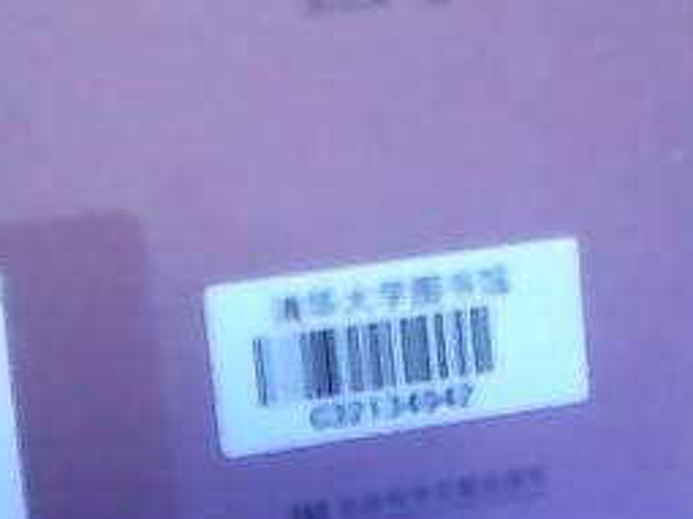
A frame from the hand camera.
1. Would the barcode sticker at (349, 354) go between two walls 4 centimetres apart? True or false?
true
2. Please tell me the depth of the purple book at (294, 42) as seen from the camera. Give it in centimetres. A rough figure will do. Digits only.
12
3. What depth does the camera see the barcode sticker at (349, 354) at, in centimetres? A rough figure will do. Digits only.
12
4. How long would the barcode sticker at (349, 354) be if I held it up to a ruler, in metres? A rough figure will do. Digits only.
0.04
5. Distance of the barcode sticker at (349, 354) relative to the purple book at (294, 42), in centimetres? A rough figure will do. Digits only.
3
